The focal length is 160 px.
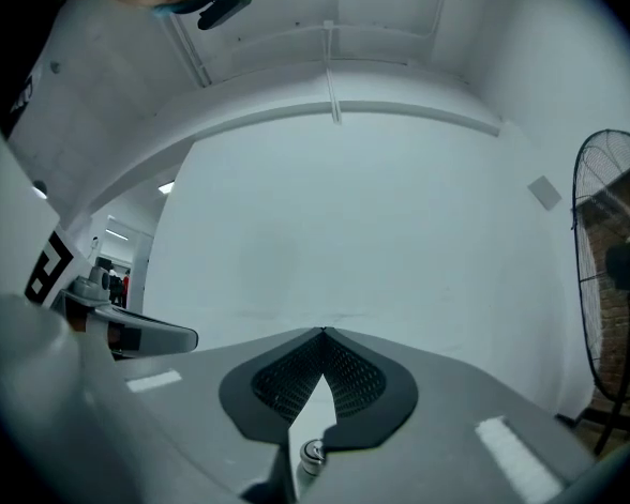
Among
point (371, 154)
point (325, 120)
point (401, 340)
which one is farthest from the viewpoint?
point (325, 120)

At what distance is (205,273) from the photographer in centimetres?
58.9

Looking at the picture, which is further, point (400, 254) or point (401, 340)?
point (400, 254)

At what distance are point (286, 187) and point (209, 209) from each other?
38.6 cm

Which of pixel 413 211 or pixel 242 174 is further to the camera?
pixel 242 174

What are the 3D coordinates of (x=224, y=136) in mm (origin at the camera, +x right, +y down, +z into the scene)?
(-609, -758, 867)

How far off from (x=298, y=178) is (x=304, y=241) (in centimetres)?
29.3

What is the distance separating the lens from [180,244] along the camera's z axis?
2.155 feet

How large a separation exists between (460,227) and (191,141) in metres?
1.74

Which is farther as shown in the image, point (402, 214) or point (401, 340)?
point (402, 214)

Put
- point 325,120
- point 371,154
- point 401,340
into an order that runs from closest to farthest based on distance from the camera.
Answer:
point 401,340 < point 371,154 < point 325,120

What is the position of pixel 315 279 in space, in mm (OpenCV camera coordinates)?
(1, 90, 520)

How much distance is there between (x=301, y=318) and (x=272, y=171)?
2.057ft

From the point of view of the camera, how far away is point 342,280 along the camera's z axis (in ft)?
1.66

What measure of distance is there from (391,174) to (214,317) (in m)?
0.90

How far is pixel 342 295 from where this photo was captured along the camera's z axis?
19.43 inches

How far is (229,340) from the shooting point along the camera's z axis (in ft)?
1.64

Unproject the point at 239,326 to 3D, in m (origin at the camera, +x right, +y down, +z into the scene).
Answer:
(-0.264, 0.258, 0.510)

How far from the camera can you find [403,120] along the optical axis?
706mm

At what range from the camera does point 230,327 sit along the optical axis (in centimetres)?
51.3

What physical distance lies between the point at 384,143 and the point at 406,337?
2.736ft

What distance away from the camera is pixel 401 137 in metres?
0.66

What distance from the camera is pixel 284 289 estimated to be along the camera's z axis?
20.71 inches
